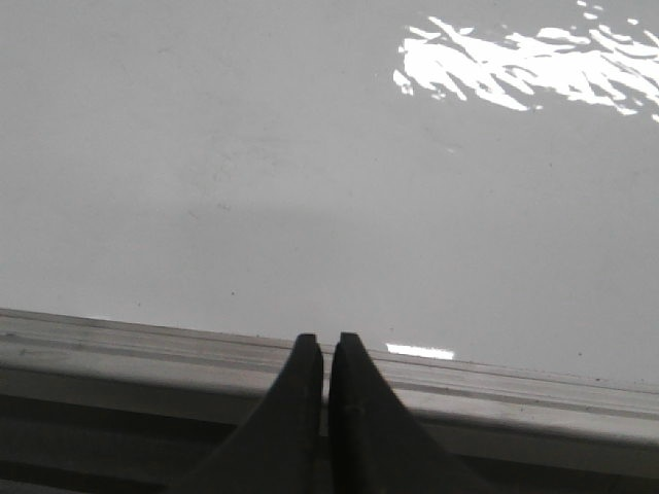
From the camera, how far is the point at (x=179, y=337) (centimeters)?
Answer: 18.3 centimeters
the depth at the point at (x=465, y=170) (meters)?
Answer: 0.185 meters
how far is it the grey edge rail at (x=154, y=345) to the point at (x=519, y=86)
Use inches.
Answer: 6.4 inches
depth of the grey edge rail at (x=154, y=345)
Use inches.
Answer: 7.2 inches
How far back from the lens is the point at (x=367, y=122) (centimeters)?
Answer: 19.0 centimeters
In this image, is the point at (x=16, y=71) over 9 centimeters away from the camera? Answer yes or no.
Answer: yes
